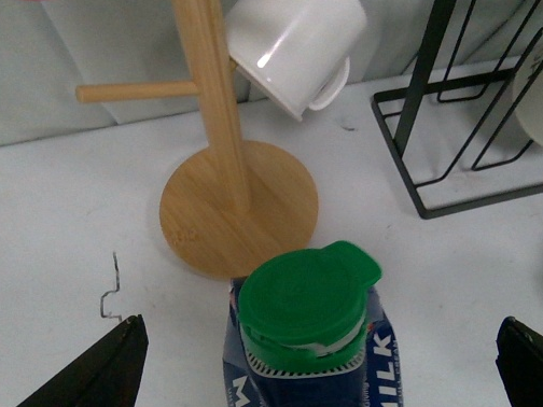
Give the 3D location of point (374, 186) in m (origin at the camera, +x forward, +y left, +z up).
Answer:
(0.356, -0.085, 0.013)

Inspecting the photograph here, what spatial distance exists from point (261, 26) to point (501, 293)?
0.246 metres

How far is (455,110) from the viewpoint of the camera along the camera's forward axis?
39.0cm

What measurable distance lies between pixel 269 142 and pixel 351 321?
0.302 metres

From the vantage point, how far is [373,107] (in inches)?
15.48

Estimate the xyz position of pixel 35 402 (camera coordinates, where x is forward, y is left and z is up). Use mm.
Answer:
(69, 39, -33)

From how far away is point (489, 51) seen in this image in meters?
0.388

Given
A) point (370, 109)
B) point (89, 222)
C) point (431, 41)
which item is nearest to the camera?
point (431, 41)

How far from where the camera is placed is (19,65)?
30.5cm

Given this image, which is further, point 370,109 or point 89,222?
point 370,109

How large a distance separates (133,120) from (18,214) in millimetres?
125

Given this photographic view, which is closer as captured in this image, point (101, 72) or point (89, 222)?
point (101, 72)

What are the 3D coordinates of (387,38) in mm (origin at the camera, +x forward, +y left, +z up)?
(357, -94, 134)

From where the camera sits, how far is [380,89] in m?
0.408

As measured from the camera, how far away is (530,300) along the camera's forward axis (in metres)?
0.302

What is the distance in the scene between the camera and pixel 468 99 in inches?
15.39

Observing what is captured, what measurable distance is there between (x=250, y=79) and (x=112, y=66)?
0.137m

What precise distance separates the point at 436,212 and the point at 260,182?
140mm

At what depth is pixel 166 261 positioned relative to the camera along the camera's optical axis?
32.8 centimetres

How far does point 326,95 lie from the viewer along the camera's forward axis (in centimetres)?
28.9

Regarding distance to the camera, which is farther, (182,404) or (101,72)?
(101,72)

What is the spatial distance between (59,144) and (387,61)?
30.3 centimetres

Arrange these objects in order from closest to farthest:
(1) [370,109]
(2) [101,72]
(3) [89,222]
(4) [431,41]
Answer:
(4) [431,41] → (2) [101,72] → (3) [89,222] → (1) [370,109]
